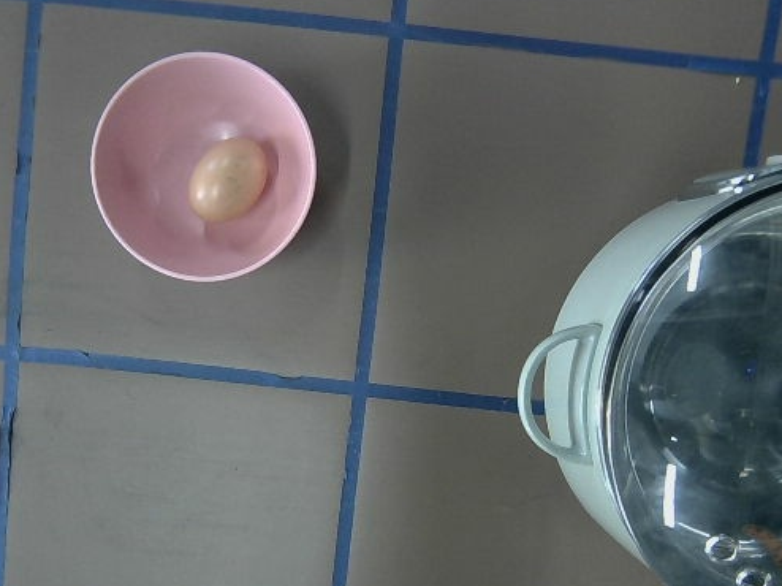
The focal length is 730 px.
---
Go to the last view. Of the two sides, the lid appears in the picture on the right.
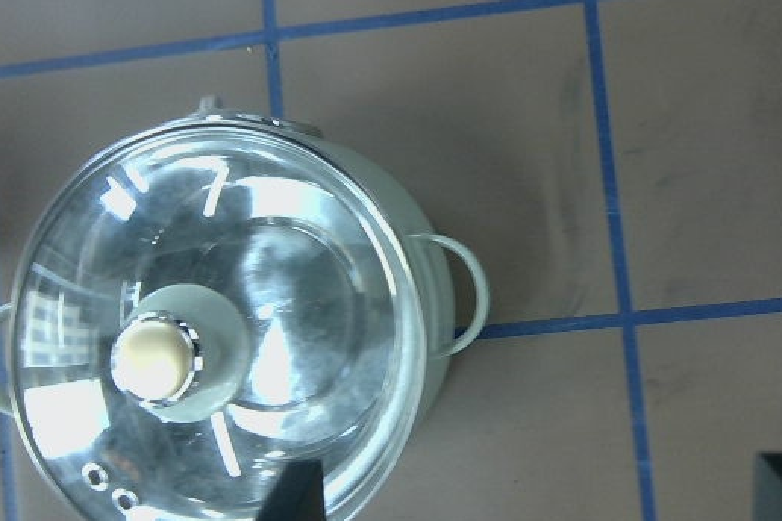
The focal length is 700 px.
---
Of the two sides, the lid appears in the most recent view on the left.
